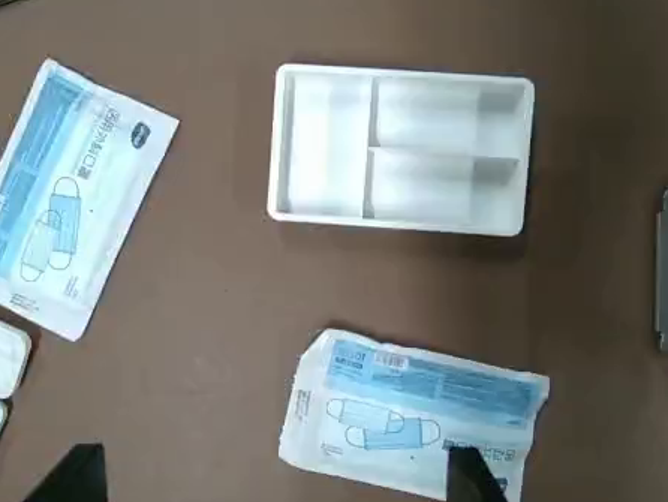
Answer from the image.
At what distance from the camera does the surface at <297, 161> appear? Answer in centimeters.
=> 57.0
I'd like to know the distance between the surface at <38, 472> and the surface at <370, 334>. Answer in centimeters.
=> 37.3
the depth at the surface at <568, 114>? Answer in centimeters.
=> 56.9
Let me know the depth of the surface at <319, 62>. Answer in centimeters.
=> 56.9
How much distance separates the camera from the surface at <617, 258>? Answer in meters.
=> 0.573
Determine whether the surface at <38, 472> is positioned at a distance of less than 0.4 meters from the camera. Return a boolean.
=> false
